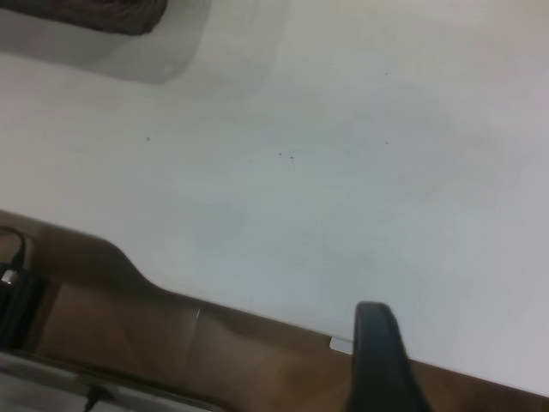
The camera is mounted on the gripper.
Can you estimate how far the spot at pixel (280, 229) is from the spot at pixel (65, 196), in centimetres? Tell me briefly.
The distance is about 17.3 centimetres.
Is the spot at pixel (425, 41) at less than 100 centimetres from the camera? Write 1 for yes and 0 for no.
1
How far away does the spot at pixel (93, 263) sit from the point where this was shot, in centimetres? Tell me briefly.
It's roughly 130.8 centimetres from the lens.
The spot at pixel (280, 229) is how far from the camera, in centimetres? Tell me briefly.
I'd estimate 41.2 centimetres.
